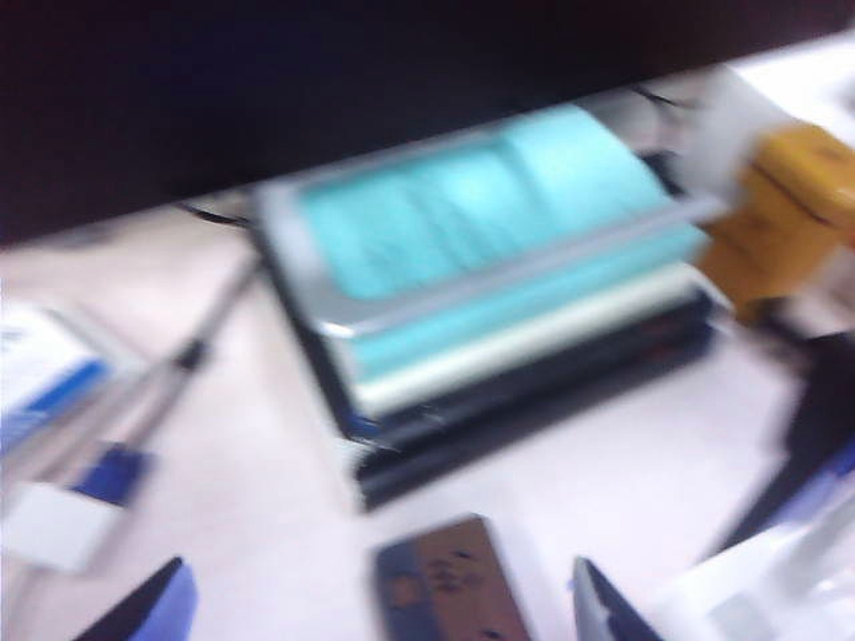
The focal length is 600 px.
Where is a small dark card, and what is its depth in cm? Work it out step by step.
Pixel: (449, 582)
Opposite edges: (383, 618), (505, 576)
Size in pixels = sqrt((505 - 383)**2 + (618 - 576)**2) = 129 px
Physical size ~ 6.9 cm
Depth = focal length * physical size / size in pixels = 600 * 6.9 / 129 = 32.1 cm
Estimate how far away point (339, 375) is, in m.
0.38
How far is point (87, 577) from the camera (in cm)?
34.3
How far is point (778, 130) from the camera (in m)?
0.43
